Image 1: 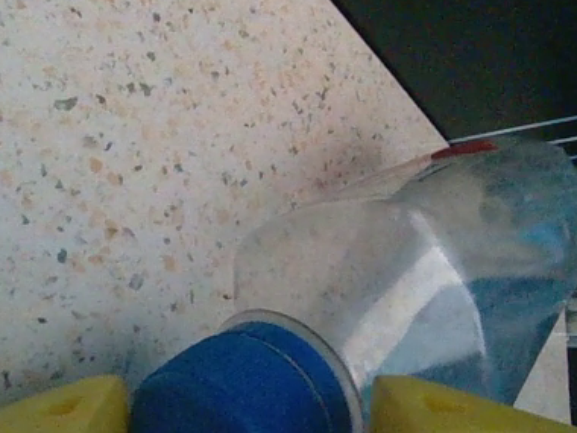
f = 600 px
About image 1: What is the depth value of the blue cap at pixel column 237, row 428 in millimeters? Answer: 78
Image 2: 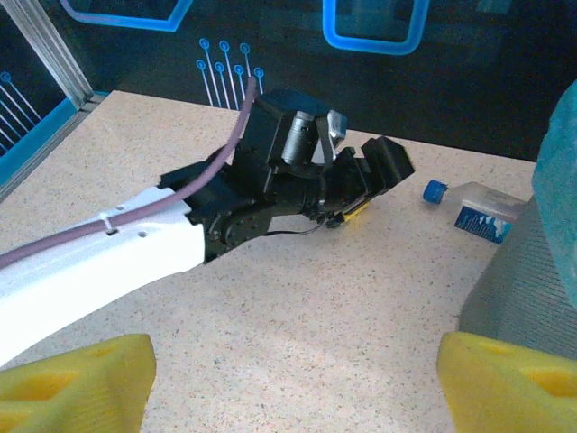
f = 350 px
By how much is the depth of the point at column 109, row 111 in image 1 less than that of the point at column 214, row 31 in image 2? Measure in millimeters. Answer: 437
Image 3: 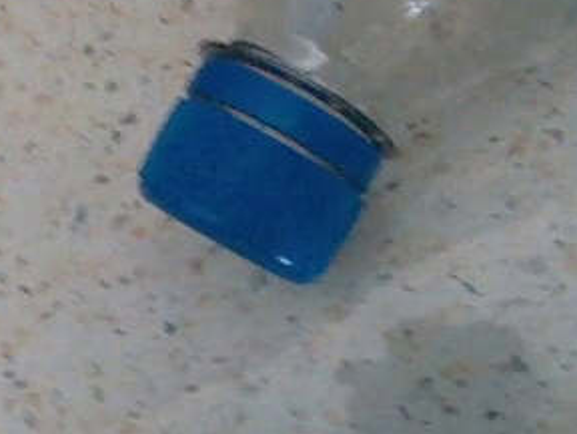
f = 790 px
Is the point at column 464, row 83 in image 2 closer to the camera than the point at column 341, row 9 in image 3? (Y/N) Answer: N
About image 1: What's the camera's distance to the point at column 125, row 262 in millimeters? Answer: 113
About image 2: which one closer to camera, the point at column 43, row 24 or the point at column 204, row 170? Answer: point at column 204, row 170
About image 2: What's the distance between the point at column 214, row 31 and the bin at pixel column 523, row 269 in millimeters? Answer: 530
